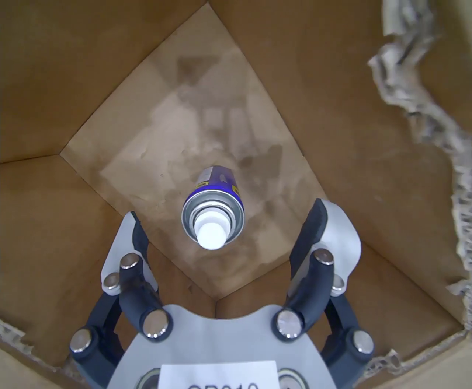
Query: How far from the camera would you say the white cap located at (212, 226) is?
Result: Estimated at 0.105 m.
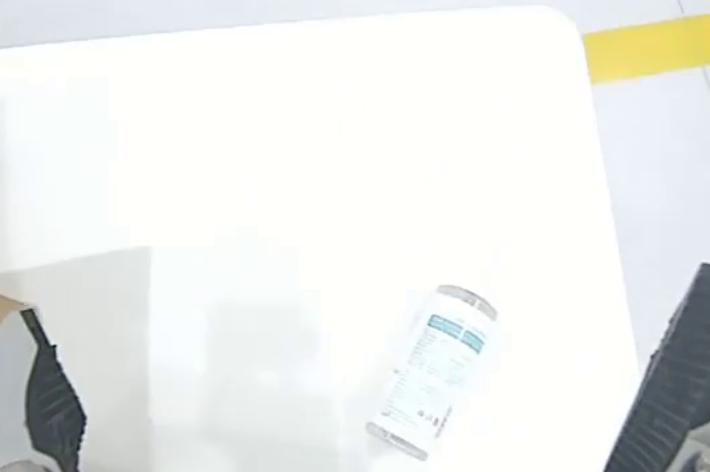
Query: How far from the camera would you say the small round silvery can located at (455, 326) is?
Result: Estimated at 0.350 m.
